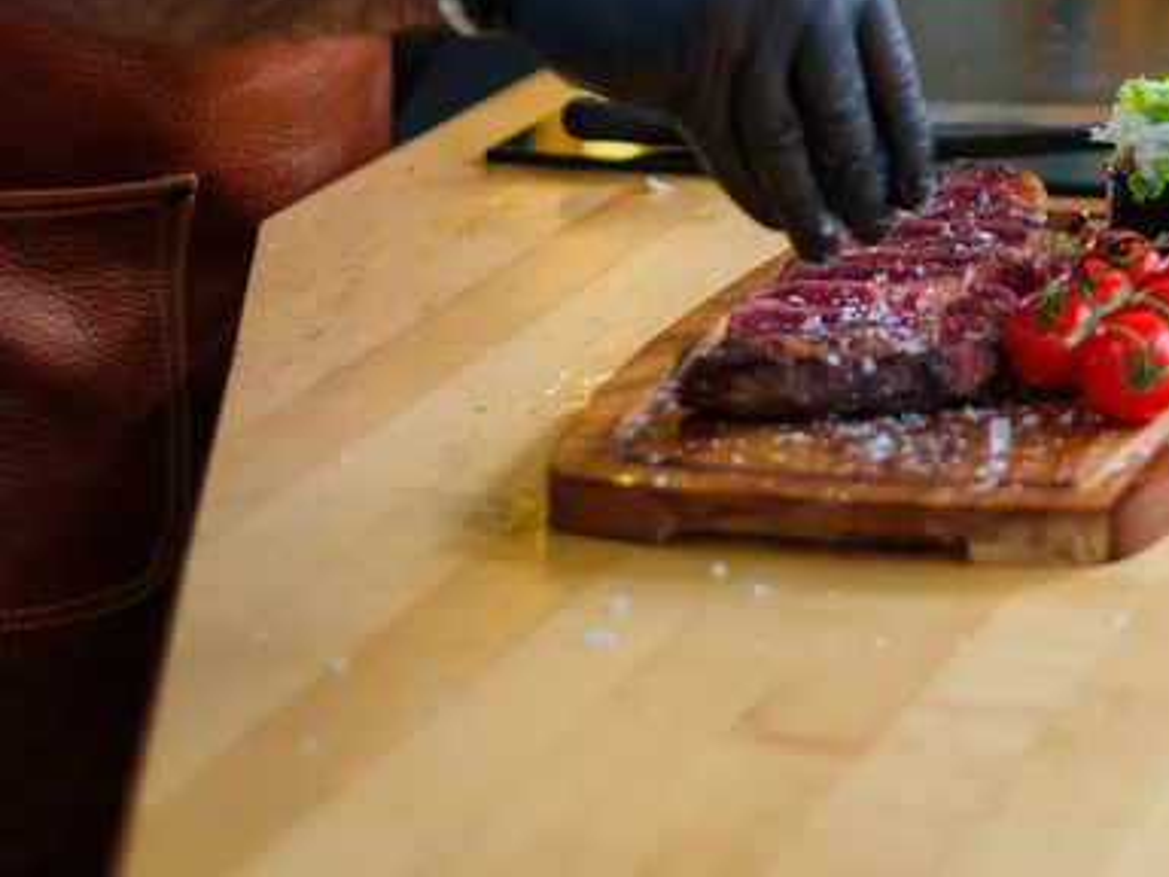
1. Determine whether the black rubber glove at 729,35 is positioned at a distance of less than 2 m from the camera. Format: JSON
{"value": true}
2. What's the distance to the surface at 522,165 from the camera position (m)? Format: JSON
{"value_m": 1.88}
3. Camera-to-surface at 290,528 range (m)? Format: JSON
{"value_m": 1.49}
